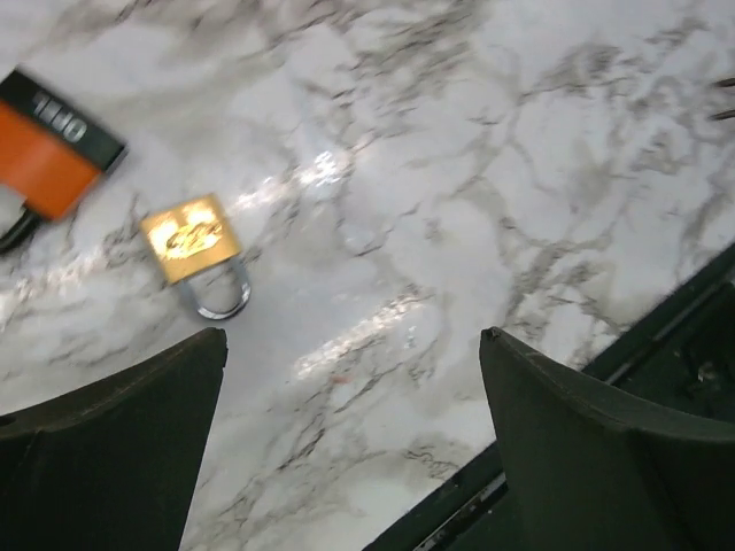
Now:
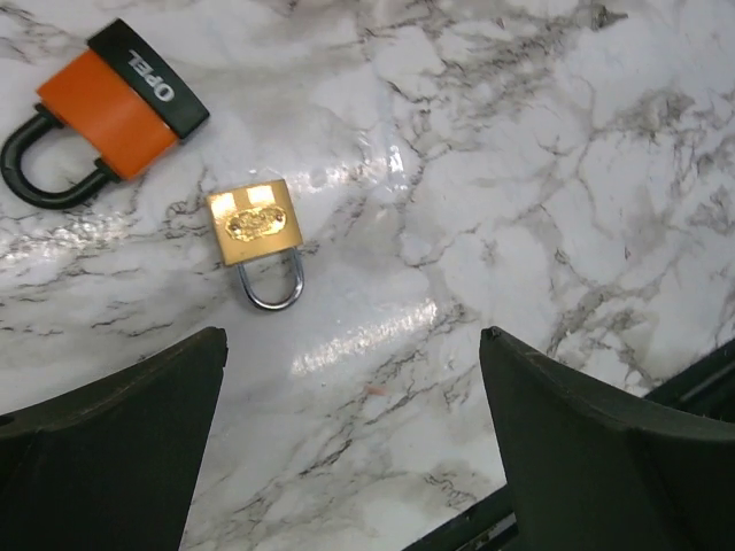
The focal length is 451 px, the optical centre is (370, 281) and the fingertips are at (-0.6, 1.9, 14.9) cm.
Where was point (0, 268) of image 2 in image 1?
out of view
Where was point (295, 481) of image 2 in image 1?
[275, 476]
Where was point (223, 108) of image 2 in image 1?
[143, 134]
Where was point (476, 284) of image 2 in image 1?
[424, 262]
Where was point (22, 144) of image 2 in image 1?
out of view
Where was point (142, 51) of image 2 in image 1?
[49, 94]
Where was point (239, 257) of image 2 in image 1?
[182, 274]
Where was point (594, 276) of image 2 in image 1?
[543, 235]
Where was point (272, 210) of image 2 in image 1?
[207, 224]
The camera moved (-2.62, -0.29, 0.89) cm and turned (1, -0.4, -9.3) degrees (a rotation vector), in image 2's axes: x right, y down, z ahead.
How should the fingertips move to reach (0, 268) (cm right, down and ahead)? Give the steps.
Match in image 1: out of view, so can't triangulate
Depth ≈ 16.6 cm
Right of the camera ≈ -13.8 cm
Down from the camera ≈ -0.5 cm
From the fingertips = (right, down, depth) - fingertips = (-13.8, -0.5, 16.6) - (-0.6, 1.9, 14.9) = (-13.2, -2.4, 1.7) cm
Is that point where the fingertips would close? no
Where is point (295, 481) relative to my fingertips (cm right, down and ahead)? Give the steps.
Match in image 1: (275, 476)
Lens distortion: small
Without the rotation = (275, 476) rotated by (-1, 0.4, 9.3) degrees = (247, 467)
Parallax in x = 247 - 295 = -48 px
Pixels from centre = 247 - 370 = -123 px
Depth = (focal length × move right - pixels from centre × move ahead) / parallax = (451 × (-2.62) - (-123) × 0.89) / (-48) = (-1181.62 - (-109.47)) / (-48) = -1072.15 / (-48) = 22.3 cm
Right of the camera = (x - centre x) × depth / focal length = (295 - 370) × 22.3 / 451 = -3.7 cm
Down from the camera = (y - centre y) × depth / focal length = (481 - 281) × 22.3 / 451 = 9.9 cm
From the fingertips = (right, down, depth) - fingertips = (-3.7, 9.9, 22.3) - (-0.6, 1.9, 14.9) = (-3.1, 8.0, 7.4) cm
Is that point where the fingertips would close? no
